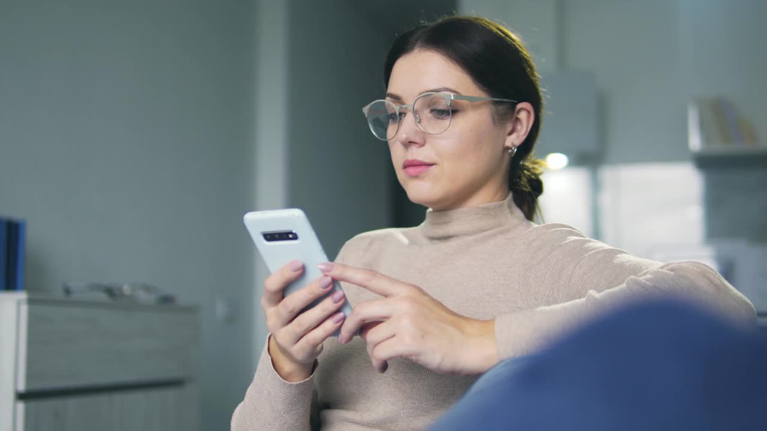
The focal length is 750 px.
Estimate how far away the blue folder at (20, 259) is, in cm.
252.0
